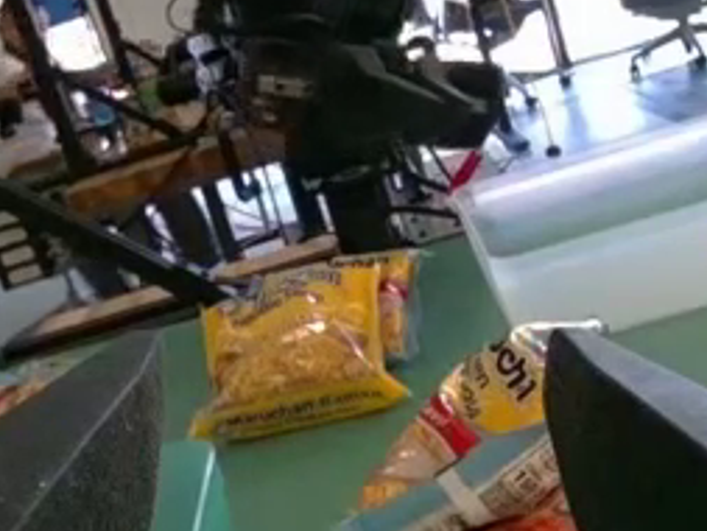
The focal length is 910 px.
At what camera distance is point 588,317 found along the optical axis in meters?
0.553

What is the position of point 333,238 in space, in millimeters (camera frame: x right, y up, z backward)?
(-18, 23, -770)

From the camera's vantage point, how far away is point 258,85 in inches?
21.00

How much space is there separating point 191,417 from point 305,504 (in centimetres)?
15.8

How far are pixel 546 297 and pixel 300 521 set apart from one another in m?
0.200

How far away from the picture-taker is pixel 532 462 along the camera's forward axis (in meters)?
0.328

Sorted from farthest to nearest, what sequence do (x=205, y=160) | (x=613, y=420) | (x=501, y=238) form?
(x=205, y=160), (x=501, y=238), (x=613, y=420)

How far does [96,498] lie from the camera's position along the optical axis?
77mm

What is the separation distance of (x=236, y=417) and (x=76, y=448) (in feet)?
1.600

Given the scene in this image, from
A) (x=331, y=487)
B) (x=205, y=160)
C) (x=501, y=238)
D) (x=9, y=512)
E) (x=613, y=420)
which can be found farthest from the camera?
(x=205, y=160)

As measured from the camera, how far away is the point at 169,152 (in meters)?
1.994

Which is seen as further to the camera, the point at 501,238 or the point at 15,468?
the point at 501,238

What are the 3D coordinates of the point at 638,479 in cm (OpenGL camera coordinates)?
(2.6, -2.0, -8.7)

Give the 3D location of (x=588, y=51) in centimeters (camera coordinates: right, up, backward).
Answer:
(98.9, 91.0, -390.0)

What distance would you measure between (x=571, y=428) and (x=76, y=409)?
53 millimetres

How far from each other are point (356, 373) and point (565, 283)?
134mm

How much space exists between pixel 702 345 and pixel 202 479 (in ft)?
0.934

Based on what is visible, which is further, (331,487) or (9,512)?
(331,487)

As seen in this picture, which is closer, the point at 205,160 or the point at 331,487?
the point at 331,487

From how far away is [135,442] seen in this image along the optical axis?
0.088 metres

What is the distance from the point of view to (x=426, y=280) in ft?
2.321

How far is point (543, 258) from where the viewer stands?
54.1cm

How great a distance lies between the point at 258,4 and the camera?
59.9 cm
